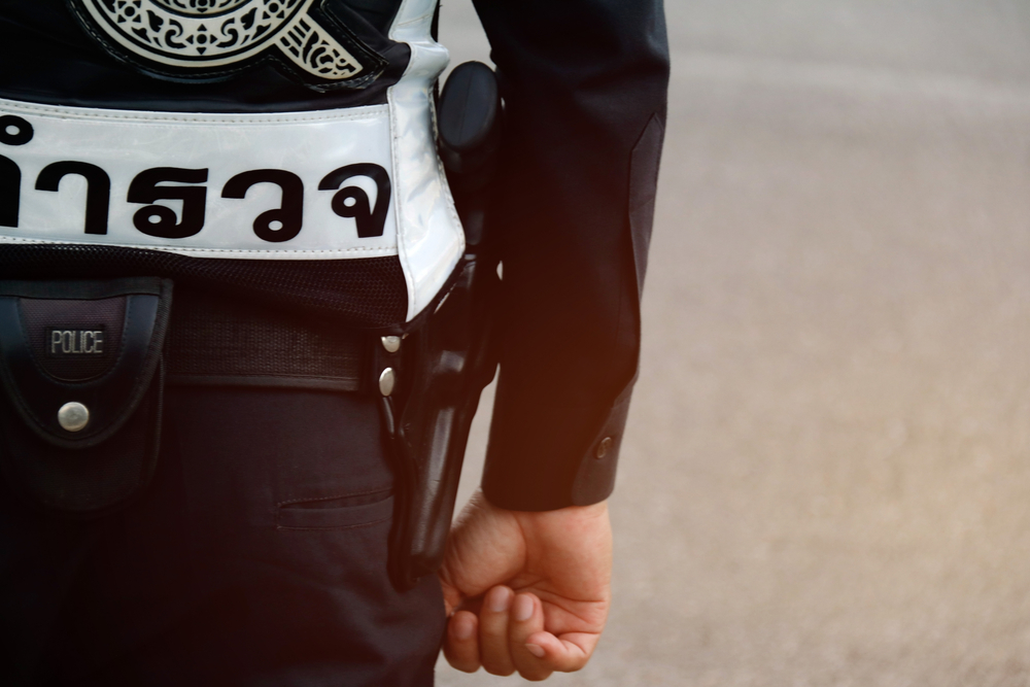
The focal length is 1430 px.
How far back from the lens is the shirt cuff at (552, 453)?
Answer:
109.0 cm.
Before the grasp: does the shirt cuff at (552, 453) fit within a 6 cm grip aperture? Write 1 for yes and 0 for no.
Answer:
0
